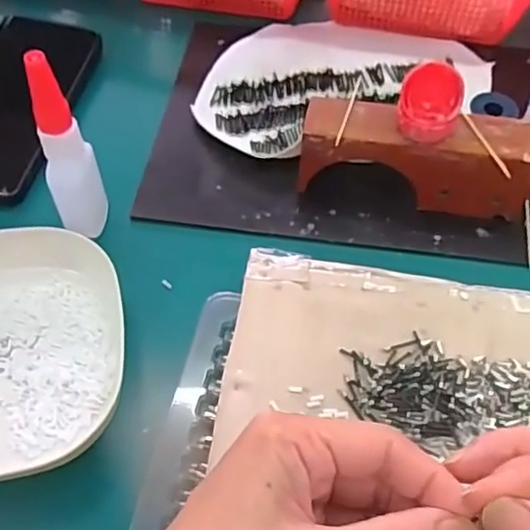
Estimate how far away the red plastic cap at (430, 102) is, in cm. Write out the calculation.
Opposite edges: (430, 61), (430, 143)
Real span ~ 4.4 cm
Span in the image = 143 - 61 = 82 px
Focal length ~ 630 px
Distance = focal length * real span / span in the image = 630 * 4.4 / 82 = 33.8 cm
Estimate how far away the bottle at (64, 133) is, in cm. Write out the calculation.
Opposite edges: (36, 50), (91, 239)
Real span ~ 10.7 cm
Span in the image = sqrt((91 - 36)**2 + (239 - 50)**2) = 197 px
Distance = focal length * real span / span in the image = 630 * 10.7 / 197 = 34.2 cm
